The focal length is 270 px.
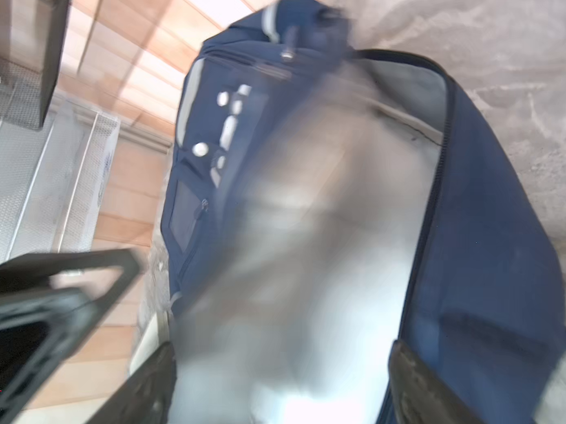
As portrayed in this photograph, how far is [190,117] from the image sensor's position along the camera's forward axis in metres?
0.314

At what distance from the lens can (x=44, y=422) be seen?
565 millimetres

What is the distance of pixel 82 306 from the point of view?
0.125 meters

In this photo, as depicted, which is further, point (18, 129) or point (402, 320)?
point (18, 129)

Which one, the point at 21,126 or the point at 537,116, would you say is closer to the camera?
the point at 537,116

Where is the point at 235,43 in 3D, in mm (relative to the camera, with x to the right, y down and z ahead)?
(-50, -168, 282)

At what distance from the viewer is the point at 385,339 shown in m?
0.182

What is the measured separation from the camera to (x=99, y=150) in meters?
0.621

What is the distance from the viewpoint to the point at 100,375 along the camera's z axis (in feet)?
2.086

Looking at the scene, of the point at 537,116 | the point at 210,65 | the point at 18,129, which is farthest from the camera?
the point at 18,129

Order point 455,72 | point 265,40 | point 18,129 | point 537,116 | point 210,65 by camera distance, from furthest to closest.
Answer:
point 18,129 > point 210,65 > point 265,40 > point 455,72 > point 537,116

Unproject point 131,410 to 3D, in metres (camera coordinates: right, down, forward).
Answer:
(-0.037, 0.045, 0.069)

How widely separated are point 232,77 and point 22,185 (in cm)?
52.0

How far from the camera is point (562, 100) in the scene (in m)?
0.164

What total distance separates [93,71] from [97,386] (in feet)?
2.118

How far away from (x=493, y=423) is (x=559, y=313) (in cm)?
6.3

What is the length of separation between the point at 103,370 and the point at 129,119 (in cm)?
56.8

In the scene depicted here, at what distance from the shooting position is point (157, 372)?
81 millimetres

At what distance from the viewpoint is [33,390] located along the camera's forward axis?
118mm

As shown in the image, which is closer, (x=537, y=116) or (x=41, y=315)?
(x=41, y=315)

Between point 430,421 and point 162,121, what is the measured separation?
2.509ft

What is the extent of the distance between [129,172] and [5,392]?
27.56 inches

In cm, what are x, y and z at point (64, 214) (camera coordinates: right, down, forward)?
(-44.8, 0.4, 56.2)
